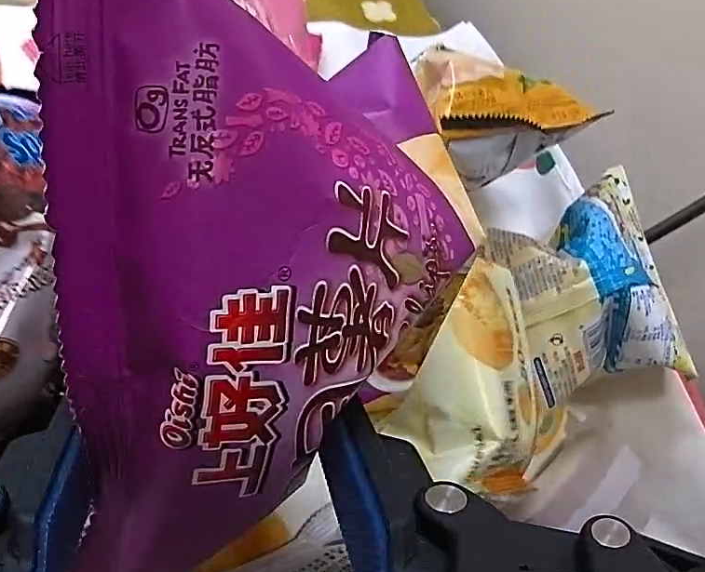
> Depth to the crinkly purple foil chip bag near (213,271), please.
8.0 centimeters
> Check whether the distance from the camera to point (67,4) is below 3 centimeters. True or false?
False
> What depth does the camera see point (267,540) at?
16.2 centimeters
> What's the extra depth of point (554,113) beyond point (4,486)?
17.6 centimeters
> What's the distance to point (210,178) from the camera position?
7.7 centimeters
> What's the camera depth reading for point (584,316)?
23.0 centimeters
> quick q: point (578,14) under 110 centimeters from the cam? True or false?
True
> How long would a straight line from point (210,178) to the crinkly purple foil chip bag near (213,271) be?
1.3 centimeters
